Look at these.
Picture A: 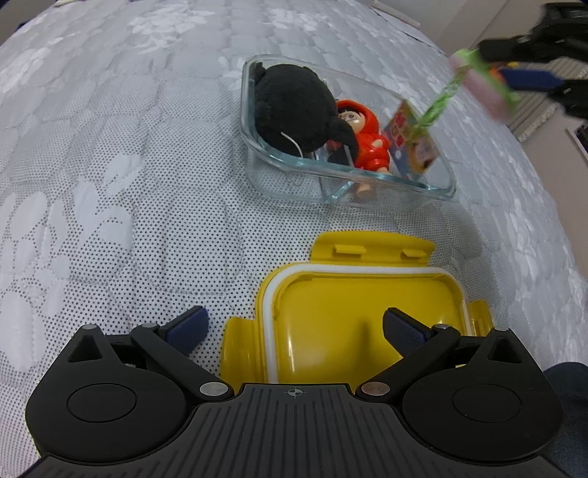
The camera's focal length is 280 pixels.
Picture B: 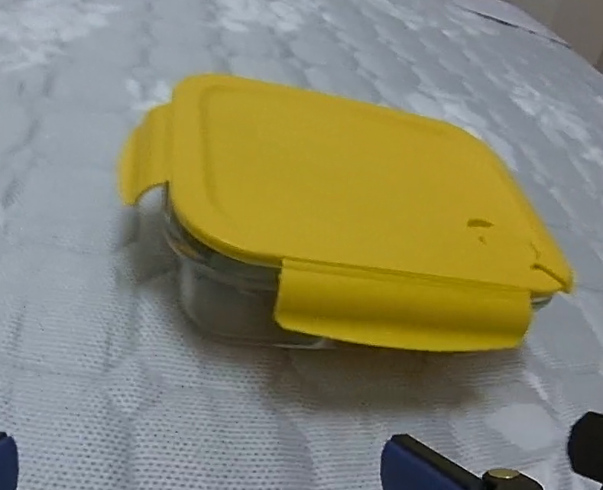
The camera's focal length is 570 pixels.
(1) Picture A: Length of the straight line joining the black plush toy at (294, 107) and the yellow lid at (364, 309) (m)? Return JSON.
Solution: {"estimate_m": 0.150}
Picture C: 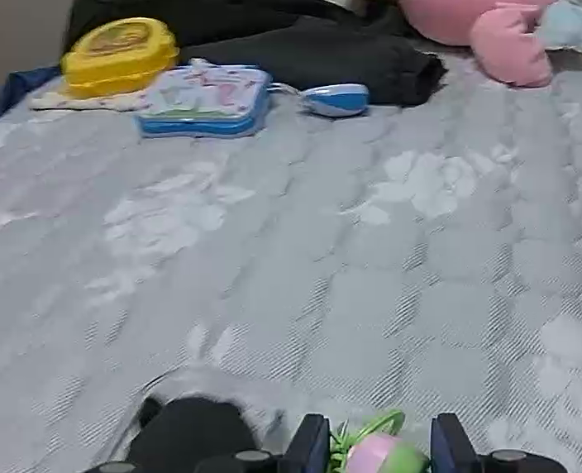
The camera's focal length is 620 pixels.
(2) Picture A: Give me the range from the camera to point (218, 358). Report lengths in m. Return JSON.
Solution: {"estimate_m": 0.141}
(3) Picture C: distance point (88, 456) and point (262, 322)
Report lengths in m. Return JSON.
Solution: {"estimate_m": 0.163}
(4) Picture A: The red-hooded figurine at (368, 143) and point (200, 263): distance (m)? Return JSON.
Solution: {"estimate_m": 0.159}
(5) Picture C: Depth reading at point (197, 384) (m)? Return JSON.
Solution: {"estimate_m": 0.409}
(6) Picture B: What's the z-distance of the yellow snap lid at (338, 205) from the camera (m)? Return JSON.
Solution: {"estimate_m": 0.243}
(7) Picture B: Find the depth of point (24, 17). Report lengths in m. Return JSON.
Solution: {"estimate_m": 0.481}
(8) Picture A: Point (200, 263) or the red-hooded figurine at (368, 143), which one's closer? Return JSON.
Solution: {"estimate": "point (200, 263)"}
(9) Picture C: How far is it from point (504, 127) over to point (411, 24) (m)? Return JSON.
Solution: {"estimate_m": 0.306}
